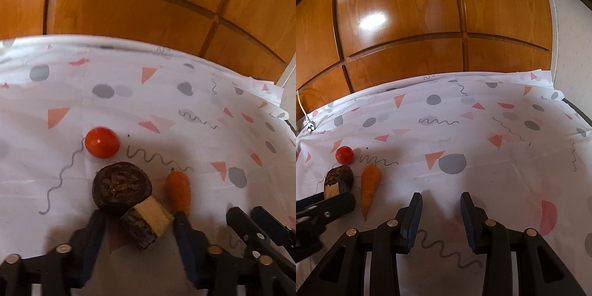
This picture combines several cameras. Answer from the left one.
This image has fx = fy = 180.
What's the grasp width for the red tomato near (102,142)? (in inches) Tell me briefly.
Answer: Close to 1.2 inches.
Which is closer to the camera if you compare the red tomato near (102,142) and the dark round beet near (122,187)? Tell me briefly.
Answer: Looks like the dark round beet.
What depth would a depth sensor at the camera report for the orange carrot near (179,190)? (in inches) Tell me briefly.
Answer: The depth is 5.5 inches.
